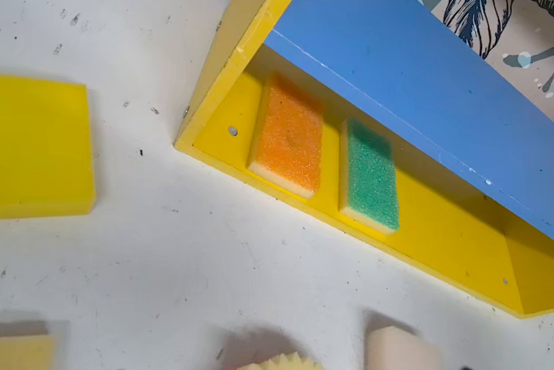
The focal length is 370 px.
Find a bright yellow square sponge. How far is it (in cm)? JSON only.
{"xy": [20, 172], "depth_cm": 22.0}
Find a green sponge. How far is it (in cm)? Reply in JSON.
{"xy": [367, 167], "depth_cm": 41.0}
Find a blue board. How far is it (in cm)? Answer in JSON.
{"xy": [356, 32], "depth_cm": 28.3}
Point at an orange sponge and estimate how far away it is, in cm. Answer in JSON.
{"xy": [287, 139], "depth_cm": 35.5}
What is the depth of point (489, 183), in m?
0.306
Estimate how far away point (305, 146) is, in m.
0.364
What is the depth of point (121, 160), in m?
0.286
